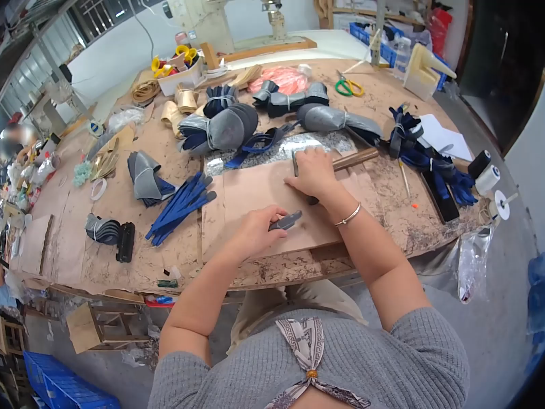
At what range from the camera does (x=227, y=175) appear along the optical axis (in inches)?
19.47

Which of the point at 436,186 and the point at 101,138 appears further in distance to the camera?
the point at 101,138

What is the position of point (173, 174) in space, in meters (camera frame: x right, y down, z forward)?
(-0.281, -0.086, 0.547)

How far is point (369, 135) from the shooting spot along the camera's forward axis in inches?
18.84

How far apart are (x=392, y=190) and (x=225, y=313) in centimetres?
104.8

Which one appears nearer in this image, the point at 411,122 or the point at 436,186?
the point at 436,186

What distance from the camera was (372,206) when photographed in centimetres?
42.3

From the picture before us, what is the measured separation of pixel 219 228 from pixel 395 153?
476 mm

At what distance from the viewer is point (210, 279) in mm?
322

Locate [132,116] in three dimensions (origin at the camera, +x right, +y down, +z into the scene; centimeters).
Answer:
(-56.9, -36.4, 66.3)

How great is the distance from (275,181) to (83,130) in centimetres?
113.0

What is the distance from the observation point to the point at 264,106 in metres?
0.598

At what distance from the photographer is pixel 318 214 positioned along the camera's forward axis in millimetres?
428

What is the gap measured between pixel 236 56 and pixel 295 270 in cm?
91.5

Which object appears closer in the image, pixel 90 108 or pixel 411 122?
pixel 411 122

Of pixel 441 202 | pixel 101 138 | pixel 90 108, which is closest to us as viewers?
pixel 441 202

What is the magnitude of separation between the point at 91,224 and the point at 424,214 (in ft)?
2.943

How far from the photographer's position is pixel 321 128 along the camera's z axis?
1.670 feet

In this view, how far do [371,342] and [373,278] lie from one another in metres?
0.132

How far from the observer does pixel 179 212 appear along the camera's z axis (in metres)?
0.463

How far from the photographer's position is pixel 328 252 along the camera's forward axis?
16.20 inches

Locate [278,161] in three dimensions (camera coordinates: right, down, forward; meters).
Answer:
(0.015, -0.103, 0.494)

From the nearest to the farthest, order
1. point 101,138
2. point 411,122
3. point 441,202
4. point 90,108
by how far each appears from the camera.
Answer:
point 441,202
point 411,122
point 101,138
point 90,108
